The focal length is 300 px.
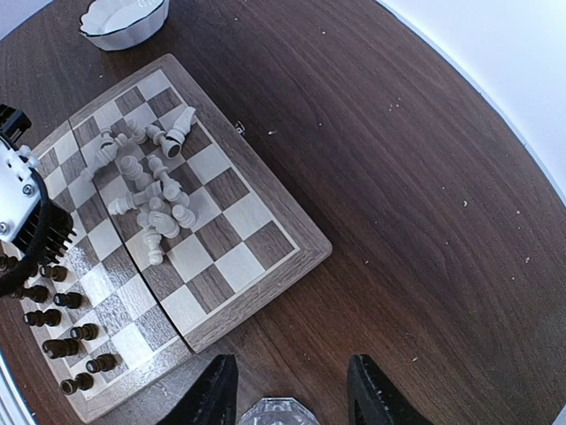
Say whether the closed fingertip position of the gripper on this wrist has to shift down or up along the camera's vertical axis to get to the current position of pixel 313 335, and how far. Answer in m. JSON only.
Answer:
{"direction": "down", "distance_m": 0.054}

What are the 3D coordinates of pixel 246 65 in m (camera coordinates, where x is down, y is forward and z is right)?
(-0.173, 0.329, -0.049)

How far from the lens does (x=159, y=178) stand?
0.796 feet

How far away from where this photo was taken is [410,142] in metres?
0.309

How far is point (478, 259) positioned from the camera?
0.274 meters

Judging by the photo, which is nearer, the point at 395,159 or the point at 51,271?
the point at 51,271

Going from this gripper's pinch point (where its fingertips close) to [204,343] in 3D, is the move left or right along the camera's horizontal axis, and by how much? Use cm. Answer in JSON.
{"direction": "left", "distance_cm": 6.7}

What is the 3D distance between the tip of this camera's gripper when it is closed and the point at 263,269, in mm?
147

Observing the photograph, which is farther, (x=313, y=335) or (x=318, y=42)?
(x=318, y=42)

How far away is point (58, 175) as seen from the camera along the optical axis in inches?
9.85

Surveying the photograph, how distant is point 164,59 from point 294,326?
0.316 metres

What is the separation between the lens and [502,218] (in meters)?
0.290

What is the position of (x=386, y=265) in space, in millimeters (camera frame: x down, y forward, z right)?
(51, 269, 92)

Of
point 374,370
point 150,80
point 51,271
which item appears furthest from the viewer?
point 150,80

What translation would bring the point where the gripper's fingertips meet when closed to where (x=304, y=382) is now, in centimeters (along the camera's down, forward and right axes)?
(9.6, 14.2, 1.4)

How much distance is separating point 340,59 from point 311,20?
8.5 cm

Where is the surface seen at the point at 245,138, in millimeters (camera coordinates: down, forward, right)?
(-73, 299, -43)

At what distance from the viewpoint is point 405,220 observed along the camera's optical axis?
28.2 cm

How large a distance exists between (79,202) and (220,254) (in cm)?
15.4

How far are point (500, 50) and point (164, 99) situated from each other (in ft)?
1.422

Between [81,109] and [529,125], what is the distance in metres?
0.589

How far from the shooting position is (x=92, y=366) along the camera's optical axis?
0.180 m

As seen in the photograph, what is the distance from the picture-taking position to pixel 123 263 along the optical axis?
0.756 feet

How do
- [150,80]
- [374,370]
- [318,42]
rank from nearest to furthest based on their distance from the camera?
[374,370] < [150,80] < [318,42]

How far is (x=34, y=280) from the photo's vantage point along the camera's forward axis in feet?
0.716

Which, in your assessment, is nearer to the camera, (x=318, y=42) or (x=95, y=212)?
(x=95, y=212)

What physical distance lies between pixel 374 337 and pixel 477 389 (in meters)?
0.141
